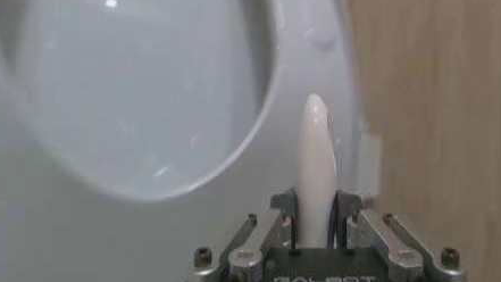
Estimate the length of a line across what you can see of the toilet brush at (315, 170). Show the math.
Physical span ≈ 1.9 cm
Edge pixels: (299, 170), (336, 170)
Span in the image = 336 - 299 = 37 px
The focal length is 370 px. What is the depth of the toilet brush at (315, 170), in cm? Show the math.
Distance from the camera = focal length · physical span / span in the image = 370 · 1.9 / 37 = 19.0 cm
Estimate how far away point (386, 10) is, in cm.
79.6
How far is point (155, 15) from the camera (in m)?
0.329
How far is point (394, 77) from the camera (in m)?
0.753
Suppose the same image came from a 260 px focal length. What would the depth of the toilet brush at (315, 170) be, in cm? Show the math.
Distance from the camera = focal length · physical span / span in the image = 260 · 1.9 / 37 = 13.4 cm
